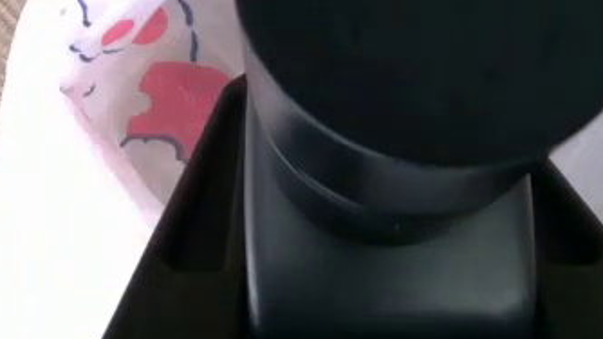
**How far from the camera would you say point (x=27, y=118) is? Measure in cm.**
about 15.7 cm

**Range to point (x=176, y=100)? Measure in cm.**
about 22.8 cm

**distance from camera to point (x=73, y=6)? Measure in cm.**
about 16.3 cm

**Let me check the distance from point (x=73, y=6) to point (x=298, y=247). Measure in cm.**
about 12.3 cm

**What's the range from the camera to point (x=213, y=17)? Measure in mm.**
about 226 mm

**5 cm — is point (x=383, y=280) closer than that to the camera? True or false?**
false

